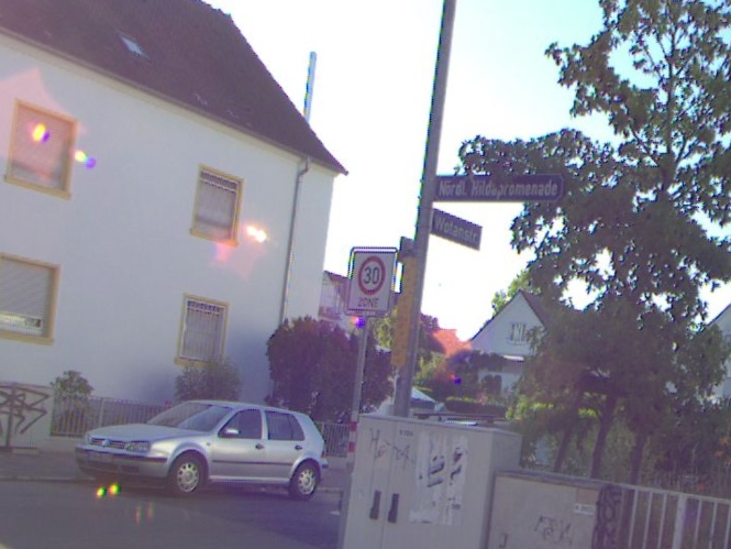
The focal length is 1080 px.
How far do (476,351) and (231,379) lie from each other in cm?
5447

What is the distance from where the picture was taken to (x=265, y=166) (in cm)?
2814

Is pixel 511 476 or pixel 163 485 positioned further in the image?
pixel 163 485

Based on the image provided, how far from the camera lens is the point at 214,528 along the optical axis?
43.2 ft

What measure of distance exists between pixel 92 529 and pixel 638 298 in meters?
6.73

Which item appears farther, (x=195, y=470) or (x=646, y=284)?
(x=195, y=470)

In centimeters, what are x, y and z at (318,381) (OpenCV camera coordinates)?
(-103, 233, 2508)

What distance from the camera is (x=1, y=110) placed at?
76.1ft

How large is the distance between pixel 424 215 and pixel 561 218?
105cm

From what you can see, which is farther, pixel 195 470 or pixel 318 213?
pixel 318 213

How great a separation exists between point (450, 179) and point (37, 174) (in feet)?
55.8

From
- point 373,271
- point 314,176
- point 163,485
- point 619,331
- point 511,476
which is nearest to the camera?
point 511,476

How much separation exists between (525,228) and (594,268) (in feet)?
2.04

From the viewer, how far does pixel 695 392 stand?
8311mm

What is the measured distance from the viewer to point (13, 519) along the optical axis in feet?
39.0

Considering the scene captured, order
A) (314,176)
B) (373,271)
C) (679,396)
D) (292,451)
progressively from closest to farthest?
(679,396) < (373,271) < (292,451) < (314,176)

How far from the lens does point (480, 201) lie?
8.21 metres

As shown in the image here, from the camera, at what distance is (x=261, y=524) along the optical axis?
14055 millimetres

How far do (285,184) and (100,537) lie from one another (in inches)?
698

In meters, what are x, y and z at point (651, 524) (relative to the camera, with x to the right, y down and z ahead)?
(2.24, 1.87, 8.21)

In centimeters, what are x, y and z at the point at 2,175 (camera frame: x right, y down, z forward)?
(-686, -173, 2317)

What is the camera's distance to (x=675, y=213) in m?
7.87

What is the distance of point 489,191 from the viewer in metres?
8.13
